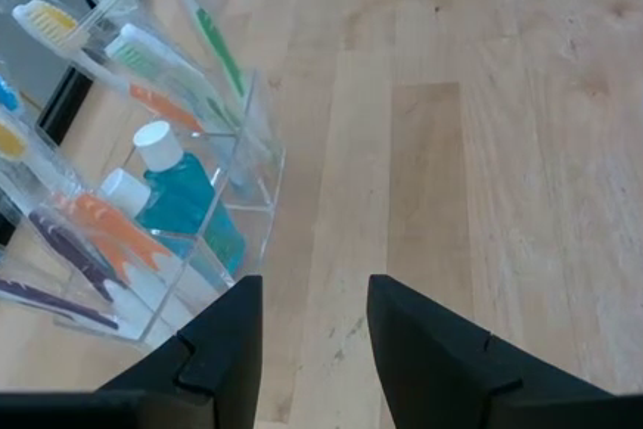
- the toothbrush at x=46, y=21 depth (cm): 20.6
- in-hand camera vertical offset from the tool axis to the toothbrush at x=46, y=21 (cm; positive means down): -6.1
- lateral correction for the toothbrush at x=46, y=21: left
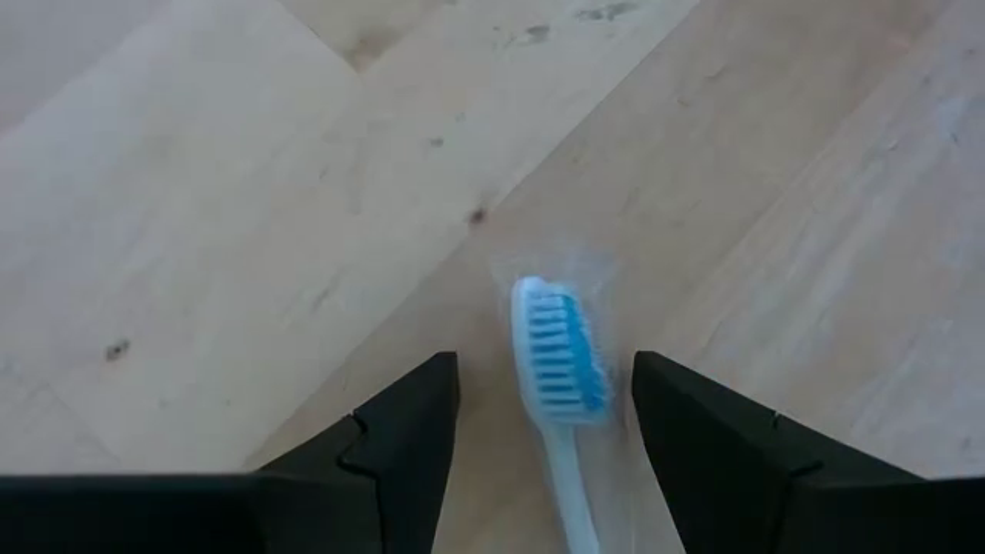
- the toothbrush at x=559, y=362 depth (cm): 9.5
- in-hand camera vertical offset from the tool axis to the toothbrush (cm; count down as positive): -0.9
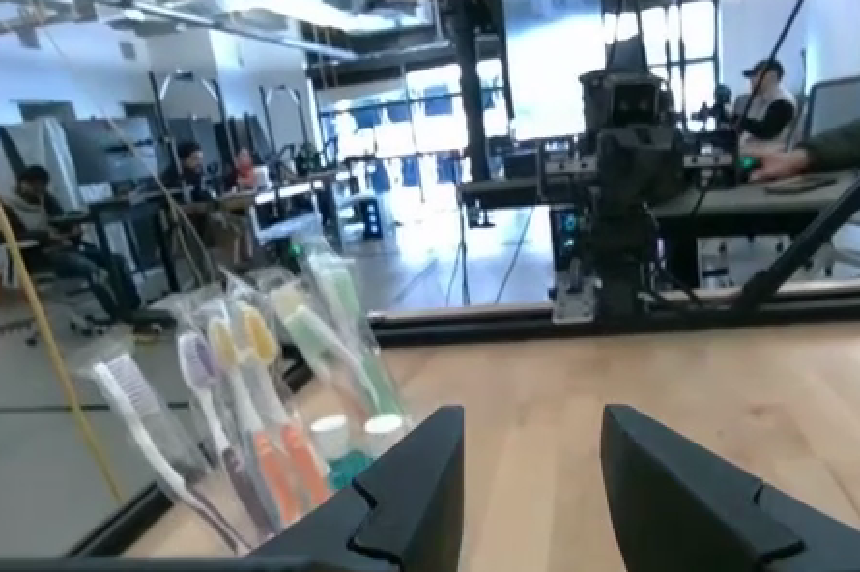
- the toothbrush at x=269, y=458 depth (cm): 31.6
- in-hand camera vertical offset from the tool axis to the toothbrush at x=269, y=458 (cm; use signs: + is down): 12.0
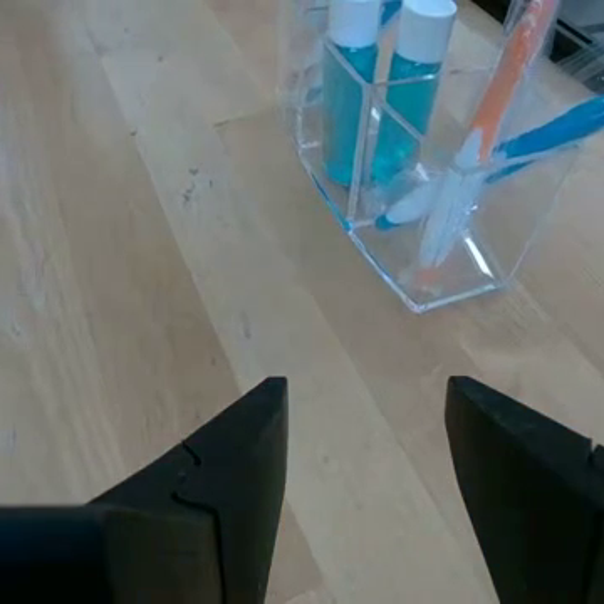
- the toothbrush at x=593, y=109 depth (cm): 18.2
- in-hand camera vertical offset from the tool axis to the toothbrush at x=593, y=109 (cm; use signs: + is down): -5.4
